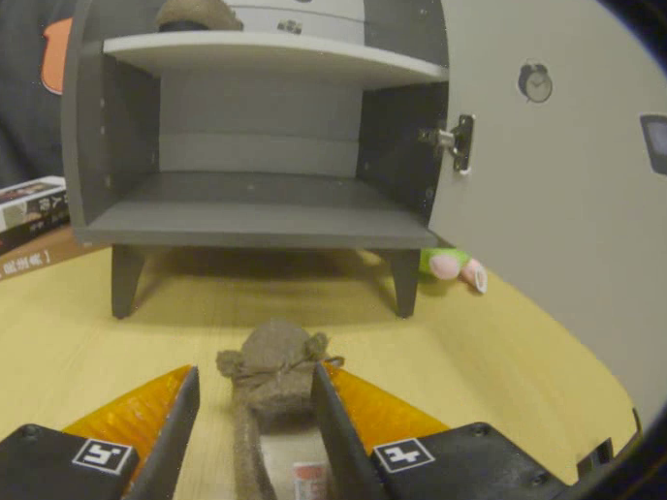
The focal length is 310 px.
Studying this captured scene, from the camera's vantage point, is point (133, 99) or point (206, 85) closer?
point (133, 99)

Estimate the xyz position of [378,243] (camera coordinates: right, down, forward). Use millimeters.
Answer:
(42, -6, 283)

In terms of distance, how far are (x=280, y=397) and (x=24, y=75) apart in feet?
3.095

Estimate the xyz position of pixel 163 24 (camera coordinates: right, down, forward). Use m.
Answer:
(-0.144, -0.262, 0.193)

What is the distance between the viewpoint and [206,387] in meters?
0.213

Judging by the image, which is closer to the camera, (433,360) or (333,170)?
(433,360)

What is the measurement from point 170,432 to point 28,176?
2.786 ft

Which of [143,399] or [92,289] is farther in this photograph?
[92,289]

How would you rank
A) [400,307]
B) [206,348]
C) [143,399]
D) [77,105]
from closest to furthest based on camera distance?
[143,399] → [77,105] → [206,348] → [400,307]

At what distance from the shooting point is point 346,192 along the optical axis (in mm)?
428

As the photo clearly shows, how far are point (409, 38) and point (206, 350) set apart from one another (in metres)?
0.503

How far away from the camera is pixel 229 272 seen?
393 millimetres

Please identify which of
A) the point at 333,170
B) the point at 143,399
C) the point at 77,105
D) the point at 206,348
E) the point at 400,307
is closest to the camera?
the point at 143,399

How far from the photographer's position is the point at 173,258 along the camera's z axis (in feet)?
1.337

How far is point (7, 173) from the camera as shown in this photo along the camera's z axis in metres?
0.436

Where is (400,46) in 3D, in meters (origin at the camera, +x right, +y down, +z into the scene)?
(0.127, -0.334, 0.355)

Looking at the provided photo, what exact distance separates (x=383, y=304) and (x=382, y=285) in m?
0.051

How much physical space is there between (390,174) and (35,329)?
50.5 cm

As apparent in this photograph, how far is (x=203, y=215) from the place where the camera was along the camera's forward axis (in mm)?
269

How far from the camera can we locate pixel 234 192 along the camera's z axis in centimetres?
35.9

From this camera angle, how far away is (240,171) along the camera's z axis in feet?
1.626

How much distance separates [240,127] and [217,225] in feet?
0.988

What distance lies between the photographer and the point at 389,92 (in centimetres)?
40.9
